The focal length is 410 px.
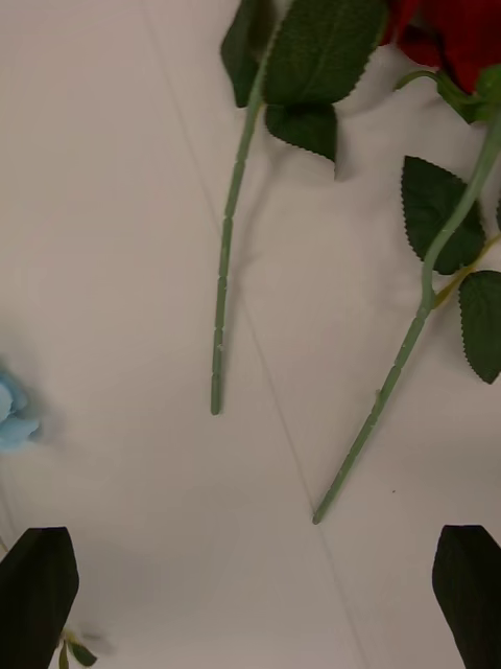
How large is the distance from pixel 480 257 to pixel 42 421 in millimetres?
341

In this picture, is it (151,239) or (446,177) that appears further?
(151,239)

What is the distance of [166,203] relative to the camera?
240 mm

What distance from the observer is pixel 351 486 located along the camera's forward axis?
0.256m

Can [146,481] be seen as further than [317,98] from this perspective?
Yes

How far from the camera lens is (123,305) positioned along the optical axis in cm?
27.6

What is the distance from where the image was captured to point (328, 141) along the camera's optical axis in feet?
0.614

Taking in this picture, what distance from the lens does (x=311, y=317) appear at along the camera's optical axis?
0.231 m

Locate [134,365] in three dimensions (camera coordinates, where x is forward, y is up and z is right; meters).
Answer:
(0.289, -0.021, -0.078)

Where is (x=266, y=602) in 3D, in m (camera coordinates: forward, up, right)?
(0.318, -0.209, 0.017)

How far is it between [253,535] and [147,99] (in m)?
0.293

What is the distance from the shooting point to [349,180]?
0.201 meters

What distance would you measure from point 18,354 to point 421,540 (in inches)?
12.70

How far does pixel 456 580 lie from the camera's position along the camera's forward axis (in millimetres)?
87

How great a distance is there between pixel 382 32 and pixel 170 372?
21.5cm

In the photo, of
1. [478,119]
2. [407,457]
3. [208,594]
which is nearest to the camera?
[478,119]

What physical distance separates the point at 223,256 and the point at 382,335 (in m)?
0.097

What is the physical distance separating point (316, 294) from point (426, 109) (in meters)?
0.099

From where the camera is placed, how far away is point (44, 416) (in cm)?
34.3

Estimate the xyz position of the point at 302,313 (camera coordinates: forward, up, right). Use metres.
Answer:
(0.232, 0.013, 0.032)

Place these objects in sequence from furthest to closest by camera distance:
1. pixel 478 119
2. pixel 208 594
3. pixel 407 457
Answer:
1. pixel 208 594
2. pixel 407 457
3. pixel 478 119

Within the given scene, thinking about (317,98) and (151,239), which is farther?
(151,239)

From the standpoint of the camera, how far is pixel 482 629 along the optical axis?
77 mm
